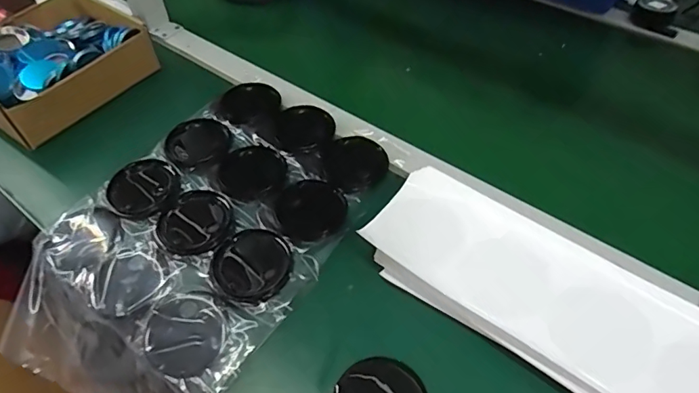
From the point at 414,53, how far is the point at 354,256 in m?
0.586

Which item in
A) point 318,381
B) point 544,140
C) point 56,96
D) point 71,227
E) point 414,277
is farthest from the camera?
point 544,140

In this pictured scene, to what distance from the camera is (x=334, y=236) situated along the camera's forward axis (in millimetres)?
488

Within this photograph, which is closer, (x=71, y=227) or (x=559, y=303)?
(x=559, y=303)

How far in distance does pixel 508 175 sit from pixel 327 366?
750mm

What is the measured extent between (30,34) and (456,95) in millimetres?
737

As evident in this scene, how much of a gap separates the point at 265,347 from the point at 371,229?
0.147m

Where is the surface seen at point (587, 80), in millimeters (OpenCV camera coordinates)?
(462, -224, 919)

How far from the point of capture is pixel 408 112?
1.009 m

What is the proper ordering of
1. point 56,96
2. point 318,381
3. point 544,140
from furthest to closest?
1. point 544,140
2. point 56,96
3. point 318,381

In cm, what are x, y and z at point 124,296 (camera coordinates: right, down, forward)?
(-21.3, 9.5, 44.9)

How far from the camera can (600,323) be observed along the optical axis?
1.305ft

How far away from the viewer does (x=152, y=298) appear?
44.3 centimetres

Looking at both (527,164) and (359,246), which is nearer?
(359,246)

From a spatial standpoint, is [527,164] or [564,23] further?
[527,164]

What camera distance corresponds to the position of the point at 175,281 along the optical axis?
45.5 cm

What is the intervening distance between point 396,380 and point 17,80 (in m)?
0.566

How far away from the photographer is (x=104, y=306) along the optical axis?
44.6 centimetres

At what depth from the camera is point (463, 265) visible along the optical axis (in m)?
0.439

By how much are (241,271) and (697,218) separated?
0.883 m

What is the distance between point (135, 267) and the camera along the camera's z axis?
46.6 cm

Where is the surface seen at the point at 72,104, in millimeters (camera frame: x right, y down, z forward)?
(-351, -116, 599)

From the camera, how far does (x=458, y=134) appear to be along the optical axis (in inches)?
40.27
